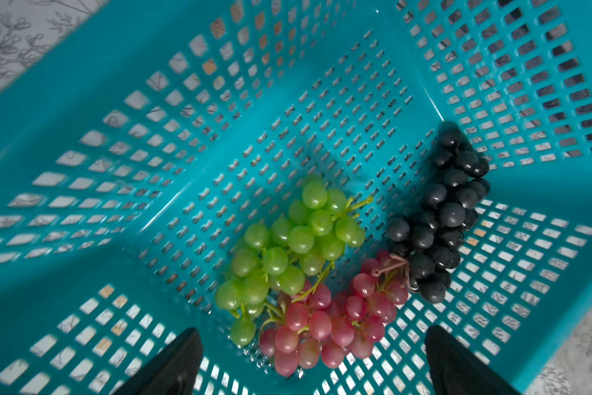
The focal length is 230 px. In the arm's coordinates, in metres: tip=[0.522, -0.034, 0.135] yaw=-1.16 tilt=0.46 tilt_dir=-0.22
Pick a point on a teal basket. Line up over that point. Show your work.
Teal basket: pixel (83, 71)
Where the gripper would land: (281, 272)
Offset right in the image ≈ -0.072 m
Offset up in the image ≈ 0.091 m
Image right, in the arm's axes = (cos(yaw), sin(yaw)) = (cos(-1.16), sin(-1.16)) = (0.399, -0.917)
Image up, in the arm's axes = (-sin(yaw), cos(yaw)) = (0.917, 0.399)
Move = offset right * image right + offset up * image up = -0.072 * (0.399, -0.917) + 0.091 * (0.917, 0.399) = (0.055, 0.102) m
New position = tip + move = (0.522, -0.034) + (0.055, 0.102) = (0.577, 0.068) m
Distance to move = sqrt(0.055^2 + 0.102^2) = 0.116 m
Lined up before moving (within 0.02 m)? 0.116 >= 0.02, so no
